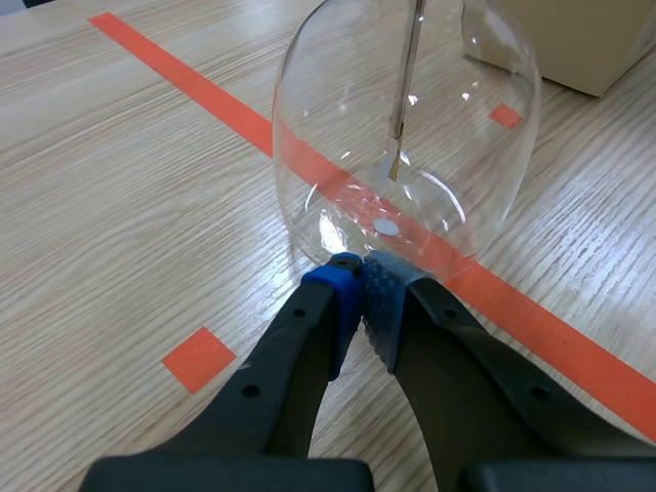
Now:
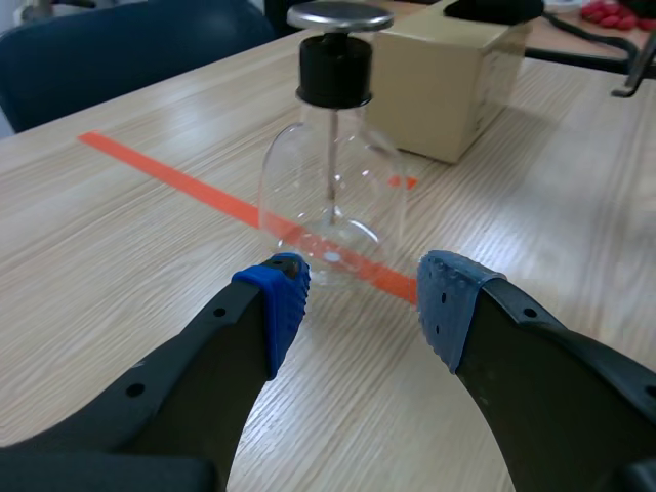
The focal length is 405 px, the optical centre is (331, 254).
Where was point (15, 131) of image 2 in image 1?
[27, 6]
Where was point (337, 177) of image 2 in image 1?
[412, 99]
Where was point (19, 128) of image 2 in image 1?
[32, 4]
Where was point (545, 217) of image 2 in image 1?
out of view
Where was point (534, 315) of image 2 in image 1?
on the gripper
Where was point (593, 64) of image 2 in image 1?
out of view
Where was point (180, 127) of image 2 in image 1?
[216, 15]
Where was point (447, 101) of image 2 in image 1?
out of view
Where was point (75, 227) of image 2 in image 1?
[52, 138]
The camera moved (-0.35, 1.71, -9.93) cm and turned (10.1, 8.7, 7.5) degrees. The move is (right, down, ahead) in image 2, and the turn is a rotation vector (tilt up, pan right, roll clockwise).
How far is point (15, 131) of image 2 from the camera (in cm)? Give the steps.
Match in image 1: (27, 6)
Lens distortion: small
With the camera's turn undone = (27, 6) rotated by (-10.1, -8.7, -7.5) degrees = (-78, 115)
Disparity in x = -78 − 15 = -93 px
Pixels from centre = -78 − 331 = -409 px
Depth = (focal length × move right − pixels from centre × move ahead) ÷ disparity = (405 × (-0.35) − (-409) × (-9.93)) ÷ (-93) = (-141.75 − 4061.37) ÷ (-93) = -4203.12 ÷ (-93) = 45.2 cm
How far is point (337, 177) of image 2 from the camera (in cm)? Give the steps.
Match in image 1: (412, 99)
Lens distortion: small
With the camera's turn undone = (412, 99) rotated by (-10.1, -8.7, -7.5) degrees = (332, 173)
Disparity in x = 332 − 337 = -5 px, too small to triangulate
Estimated depth ≈ 21.6 cm
